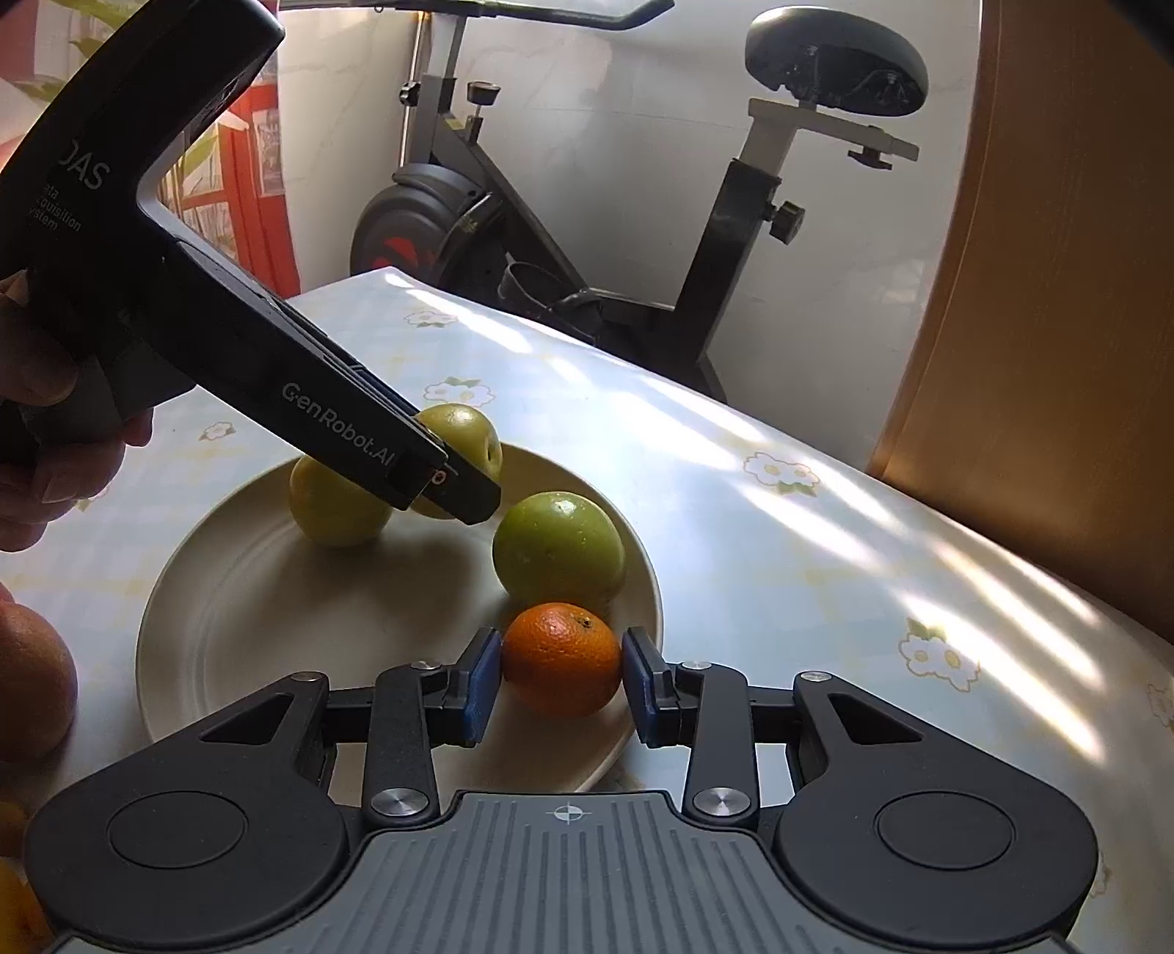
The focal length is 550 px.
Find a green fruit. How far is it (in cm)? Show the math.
Position in the image: (556, 548)
Edges: (492, 548), (624, 549)
Size in pixels = √((624 - 492)² + (549 - 548)²) = 132 px
Real size ≈ 4.7 cm
Distance = focal length · real size / size in pixels = 550 · 4.7 / 132 = 19.6 cm
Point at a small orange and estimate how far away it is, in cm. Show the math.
Position in the image: (560, 654)
Edges: (561, 602), (561, 716)
Size in pixels = 716 - 602 = 114 px
Real size ≈ 3.0 cm
Distance = focal length · real size / size in pixels = 550 · 3.0 / 114 = 14.5 cm
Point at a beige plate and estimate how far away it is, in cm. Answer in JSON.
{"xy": [250, 604], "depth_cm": 20.4}
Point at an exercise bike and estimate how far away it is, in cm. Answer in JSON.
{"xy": [450, 220], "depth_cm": 83.5}
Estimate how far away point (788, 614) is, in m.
0.221
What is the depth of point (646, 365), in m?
0.784
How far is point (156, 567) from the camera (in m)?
0.220
